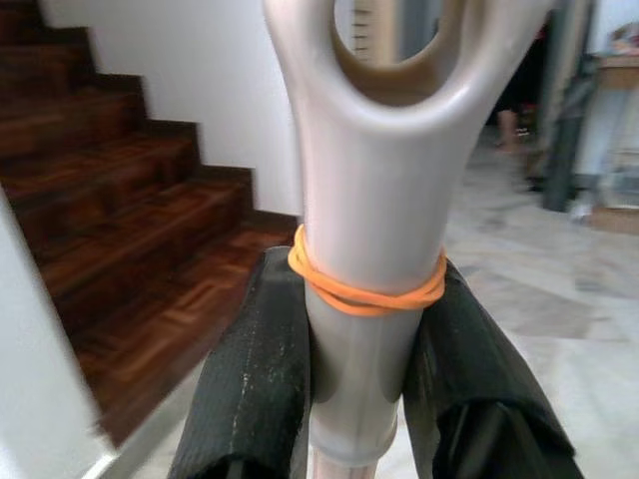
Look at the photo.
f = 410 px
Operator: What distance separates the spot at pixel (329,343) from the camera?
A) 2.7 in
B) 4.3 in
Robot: A
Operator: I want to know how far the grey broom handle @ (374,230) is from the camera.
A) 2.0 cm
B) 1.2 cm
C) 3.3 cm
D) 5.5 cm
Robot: D
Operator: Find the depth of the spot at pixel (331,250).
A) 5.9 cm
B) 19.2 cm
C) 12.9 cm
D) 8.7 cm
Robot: A
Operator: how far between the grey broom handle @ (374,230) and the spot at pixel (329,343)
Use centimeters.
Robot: 2.3 cm
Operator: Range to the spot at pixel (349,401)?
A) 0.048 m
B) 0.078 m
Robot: B
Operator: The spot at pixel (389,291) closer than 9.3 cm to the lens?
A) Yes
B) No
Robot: A
